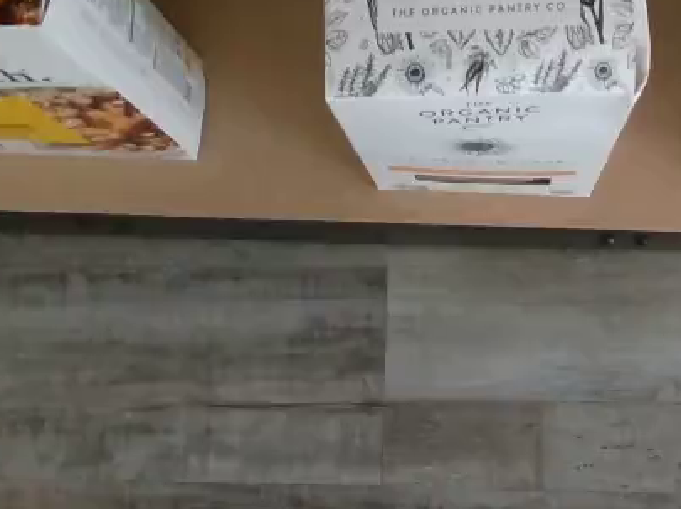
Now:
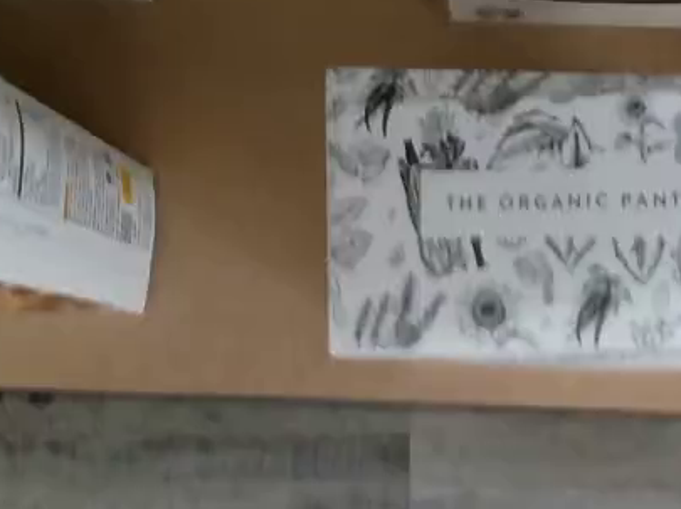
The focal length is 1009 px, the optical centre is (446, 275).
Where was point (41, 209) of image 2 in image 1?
[141, 54]
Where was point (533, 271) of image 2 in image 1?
[441, 50]
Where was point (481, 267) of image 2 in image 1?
[411, 49]
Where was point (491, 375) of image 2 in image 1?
[441, 201]
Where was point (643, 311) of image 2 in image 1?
[502, 73]
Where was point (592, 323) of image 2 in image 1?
[474, 80]
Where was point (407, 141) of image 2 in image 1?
out of view
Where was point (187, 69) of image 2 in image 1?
out of view
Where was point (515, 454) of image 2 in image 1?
[464, 280]
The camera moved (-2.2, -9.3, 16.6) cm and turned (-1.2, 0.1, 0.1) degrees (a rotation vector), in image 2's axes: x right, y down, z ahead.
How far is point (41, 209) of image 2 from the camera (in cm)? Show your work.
Match in image 1: (141, 54)
Lens distortion: small
Corrected for the turn = (141, 54) rotated by (1.2, -0.1, -0.1) degrees = (137, 32)
Parallax in y = 32 − 209 = -177 px
Pixels from centre = 32 − 275 = -243 px
Depth = (focal length × move down − pixels from centre × move ahead) ÷ parallax = (1009 × (-9.3) − (-243) × 16.6) ÷ (-177) = (-9383.7 − (-4033.8)) ÷ (-177) = -5349.9 ÷ (-177) = 30.2 cm
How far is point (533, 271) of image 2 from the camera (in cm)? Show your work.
Match in image 1: (441, 50)
Lens distortion: small
Corrected for the turn = (441, 50) rotated by (1.2, -0.1, -0.1) degrees = (439, 28)
Parallax in y = 28 − 271 = -243 px
Pixels from centre = 28 − 275 = -247 px
Depth = (focal length × move down − pixels from centre × move ahead) ÷ parallax = (1009 × (-9.3) − (-247) × 16.6) ÷ (-243) = (-9383.7 − (-4100.2)) ÷ (-243) = -5283.5 ÷ (-243) = 21.7 cm
